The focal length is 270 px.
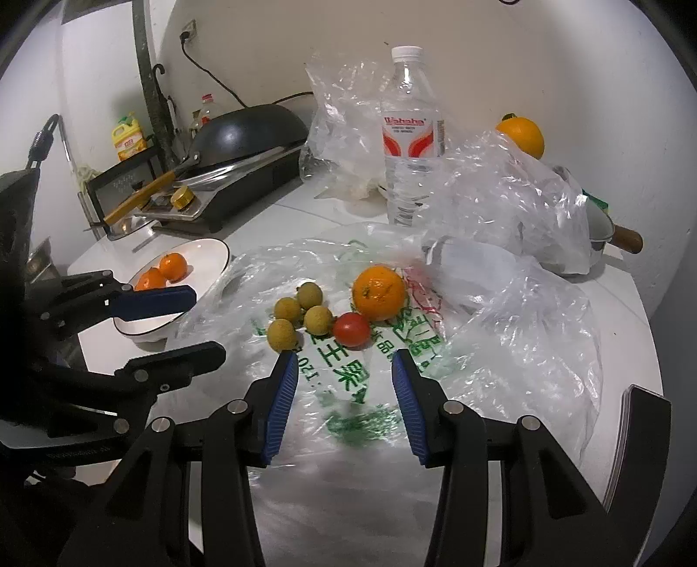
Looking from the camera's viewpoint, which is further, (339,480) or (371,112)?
(371,112)

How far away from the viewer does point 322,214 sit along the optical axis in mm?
406

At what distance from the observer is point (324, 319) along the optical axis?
216 mm

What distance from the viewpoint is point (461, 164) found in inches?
7.43

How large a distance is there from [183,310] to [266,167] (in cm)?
37.7

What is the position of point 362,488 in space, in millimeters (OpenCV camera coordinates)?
(10, 120, 124)

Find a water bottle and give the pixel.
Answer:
[411,135]

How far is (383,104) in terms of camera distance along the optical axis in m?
0.22

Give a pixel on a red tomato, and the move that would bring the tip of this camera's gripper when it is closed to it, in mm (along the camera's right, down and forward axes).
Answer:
(352, 329), offset (4, -3, 72)

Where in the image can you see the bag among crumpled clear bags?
[505,192]

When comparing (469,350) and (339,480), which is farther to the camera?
(469,350)

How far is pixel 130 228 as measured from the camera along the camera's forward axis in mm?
587

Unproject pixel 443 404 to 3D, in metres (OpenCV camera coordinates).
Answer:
(0.032, 0.039, 0.077)

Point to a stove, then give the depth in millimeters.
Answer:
(247, 187), 431 millimeters

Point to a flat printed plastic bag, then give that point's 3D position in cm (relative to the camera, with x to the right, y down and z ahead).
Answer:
[349, 380], at (0.3, 7.0, 19.0)

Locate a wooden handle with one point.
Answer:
(628, 239)

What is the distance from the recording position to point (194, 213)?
337 millimetres

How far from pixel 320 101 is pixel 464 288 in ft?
0.91

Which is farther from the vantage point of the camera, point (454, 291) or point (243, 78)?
point (243, 78)

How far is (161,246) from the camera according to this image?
42.7cm

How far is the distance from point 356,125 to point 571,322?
0.981ft

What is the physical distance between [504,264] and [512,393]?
0.311 feet

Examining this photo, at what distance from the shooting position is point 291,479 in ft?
0.44
